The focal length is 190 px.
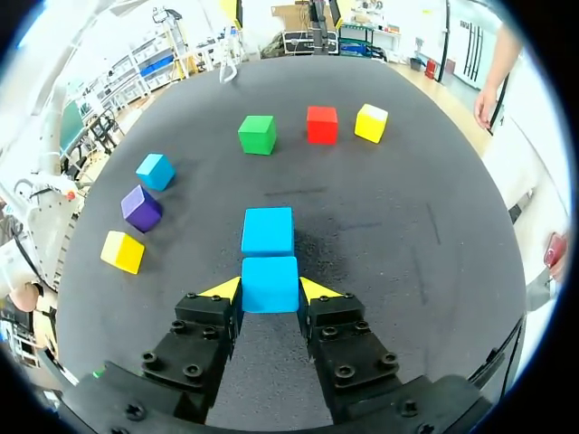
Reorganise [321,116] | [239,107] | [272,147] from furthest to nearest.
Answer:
[239,107]
[272,147]
[321,116]

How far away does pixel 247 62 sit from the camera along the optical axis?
0.42 metres

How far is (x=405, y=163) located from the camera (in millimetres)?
166

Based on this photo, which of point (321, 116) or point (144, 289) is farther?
point (321, 116)

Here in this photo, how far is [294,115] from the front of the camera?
22.9 centimetres

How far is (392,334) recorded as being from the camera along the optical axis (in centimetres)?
9.2

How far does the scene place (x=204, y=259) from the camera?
0.14 meters

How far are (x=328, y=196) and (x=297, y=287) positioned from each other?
89mm

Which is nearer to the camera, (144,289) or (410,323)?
(410,323)

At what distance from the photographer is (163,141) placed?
0.814ft

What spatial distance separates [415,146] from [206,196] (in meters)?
0.25

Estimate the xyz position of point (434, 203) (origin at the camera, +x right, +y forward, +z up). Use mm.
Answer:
(152, 137, 6)

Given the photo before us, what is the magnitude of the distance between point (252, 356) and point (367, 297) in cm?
8.7

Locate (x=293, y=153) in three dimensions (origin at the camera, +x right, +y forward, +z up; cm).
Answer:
(1.7, 19.0, 5.8)

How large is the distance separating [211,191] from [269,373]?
16.3 centimetres

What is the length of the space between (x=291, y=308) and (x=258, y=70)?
1.529ft

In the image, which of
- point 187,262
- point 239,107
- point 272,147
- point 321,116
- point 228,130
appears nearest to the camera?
point 187,262

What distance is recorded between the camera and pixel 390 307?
10.3 cm

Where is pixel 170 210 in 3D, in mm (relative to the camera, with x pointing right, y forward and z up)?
(-106, 171, 0)

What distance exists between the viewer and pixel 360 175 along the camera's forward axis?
0.16 metres

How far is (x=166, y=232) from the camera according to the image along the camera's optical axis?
0.16 metres

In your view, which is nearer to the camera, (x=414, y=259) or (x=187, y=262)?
(x=414, y=259)

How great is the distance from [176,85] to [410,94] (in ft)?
1.99
